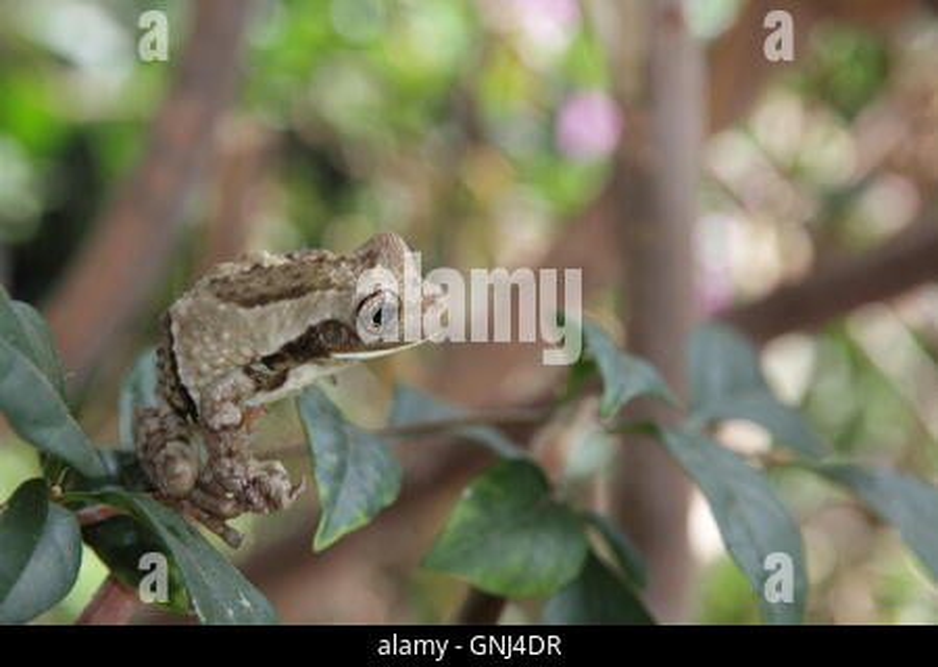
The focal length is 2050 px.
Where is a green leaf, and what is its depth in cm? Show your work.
Position in the image: (194, 563)
Edge pixels: (96, 492), (267, 624)
Apparent size = sqrt((267 - 96)^2 + (624 - 492)^2) = 216 px
Physical size: about 3.4 cm
Depth = focal length * physical size / apparent size = 2050 * 3.4 / 216 = 32.3 cm
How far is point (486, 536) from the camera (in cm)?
38.1
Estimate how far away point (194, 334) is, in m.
0.372
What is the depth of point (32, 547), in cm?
31.7
